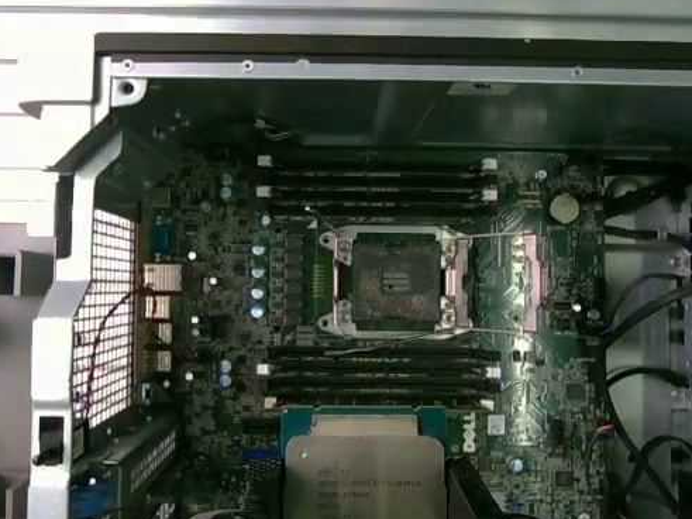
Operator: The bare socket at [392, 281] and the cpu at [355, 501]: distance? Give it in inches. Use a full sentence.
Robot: Measured in 3D, the distance from the bare socket at [392, 281] to the cpu at [355, 501] is 9.3 in.
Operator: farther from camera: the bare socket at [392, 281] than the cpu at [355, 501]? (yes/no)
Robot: yes
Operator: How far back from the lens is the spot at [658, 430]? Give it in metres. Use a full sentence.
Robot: Seen from the camera, the spot at [658, 430] lies at a depth of 0.393 m.
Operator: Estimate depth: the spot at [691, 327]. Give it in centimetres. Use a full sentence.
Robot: The range from the camera to the spot at [691, 327] is 30.7 cm.
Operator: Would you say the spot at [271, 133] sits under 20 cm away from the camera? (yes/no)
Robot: no
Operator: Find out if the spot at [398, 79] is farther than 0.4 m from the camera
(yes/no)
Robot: no
